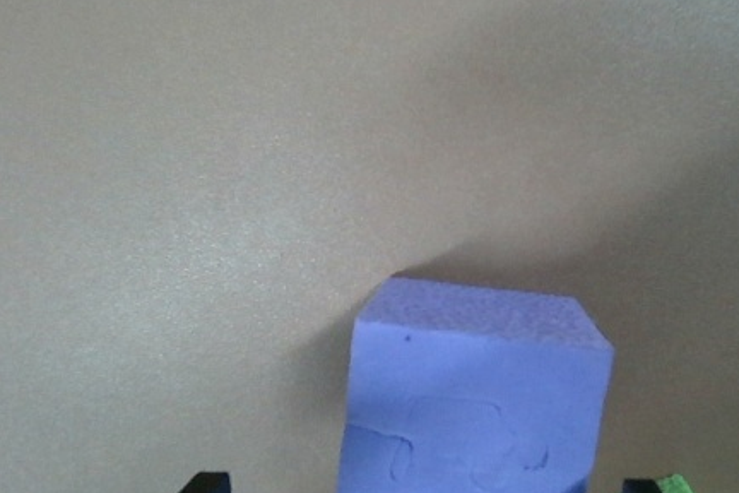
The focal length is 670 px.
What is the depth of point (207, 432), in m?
0.216
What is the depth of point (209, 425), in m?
0.216
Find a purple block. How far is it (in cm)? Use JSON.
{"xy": [476, 384], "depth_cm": 15.2}
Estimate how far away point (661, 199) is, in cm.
20.4
